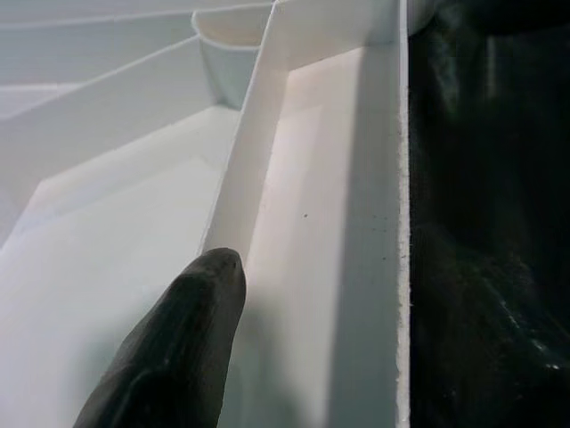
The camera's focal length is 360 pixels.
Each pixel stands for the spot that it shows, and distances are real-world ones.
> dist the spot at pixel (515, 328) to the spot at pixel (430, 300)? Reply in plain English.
Approximately 0.018 m.
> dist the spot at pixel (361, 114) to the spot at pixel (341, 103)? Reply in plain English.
Approximately 0.015 m.
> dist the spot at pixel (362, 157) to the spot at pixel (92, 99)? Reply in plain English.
Approximately 0.151 m.
